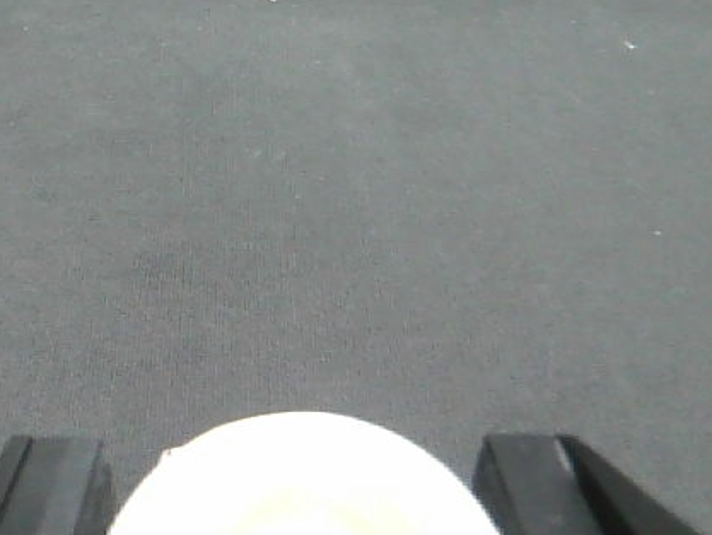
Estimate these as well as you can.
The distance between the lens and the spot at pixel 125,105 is 61.8 cm.
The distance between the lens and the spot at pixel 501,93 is 68.9 cm.
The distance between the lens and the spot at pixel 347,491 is 11.7 cm.
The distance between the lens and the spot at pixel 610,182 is 61.4 cm.
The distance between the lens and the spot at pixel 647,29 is 78.2 cm.
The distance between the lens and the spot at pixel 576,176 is 61.5 cm.
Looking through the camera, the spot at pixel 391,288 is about 51.8 cm away.
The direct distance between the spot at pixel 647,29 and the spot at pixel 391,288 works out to 42.0 cm.
